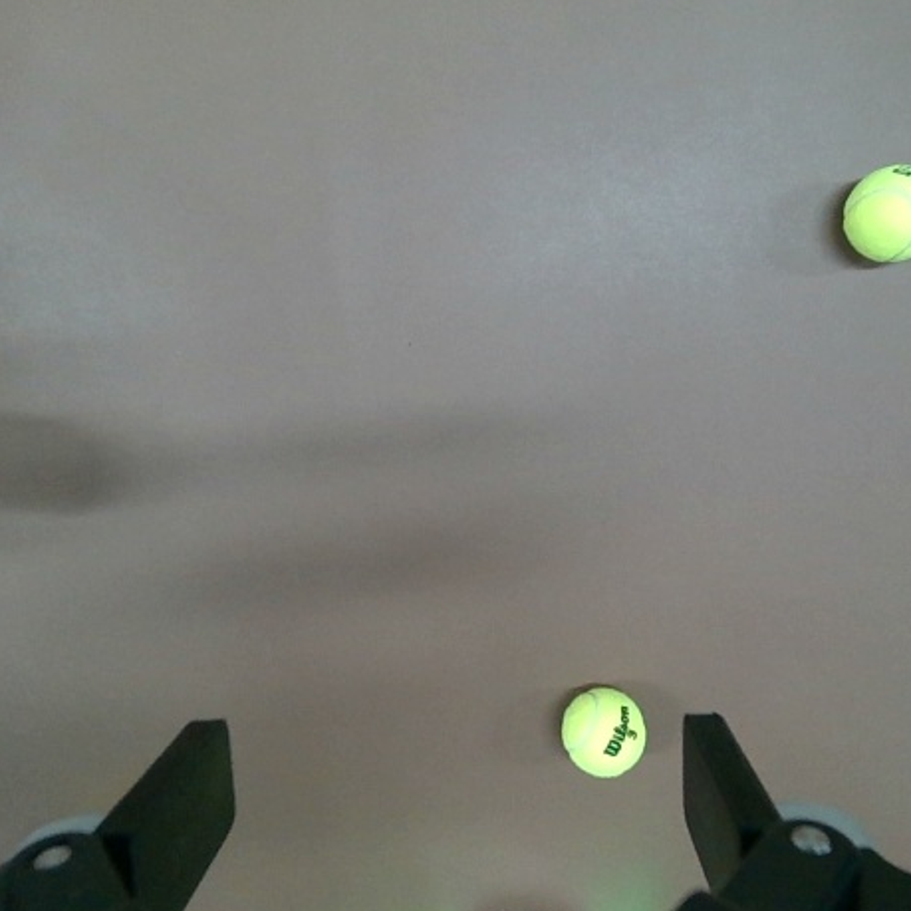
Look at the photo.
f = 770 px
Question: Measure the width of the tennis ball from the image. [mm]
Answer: 69 mm.

